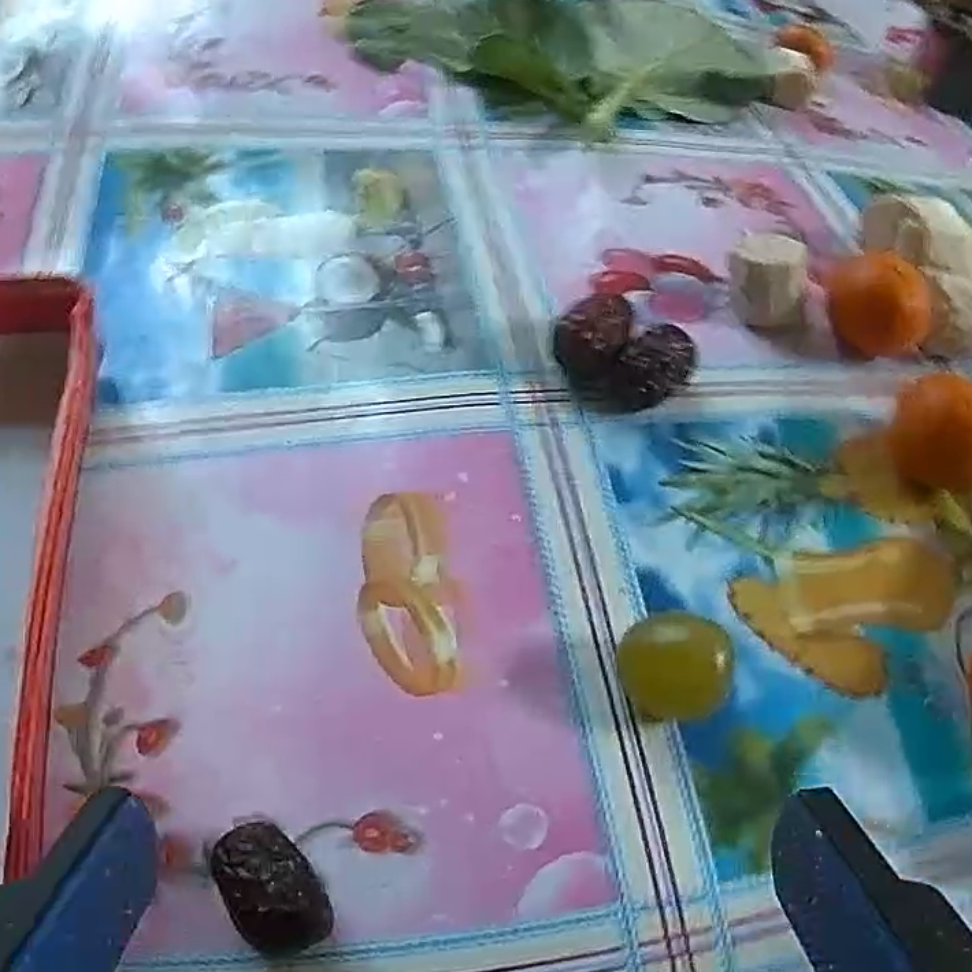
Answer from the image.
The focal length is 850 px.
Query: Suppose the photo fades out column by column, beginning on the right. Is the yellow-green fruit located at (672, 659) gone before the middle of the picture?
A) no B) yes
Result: B
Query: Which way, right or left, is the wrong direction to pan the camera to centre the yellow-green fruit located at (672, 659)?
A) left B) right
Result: A
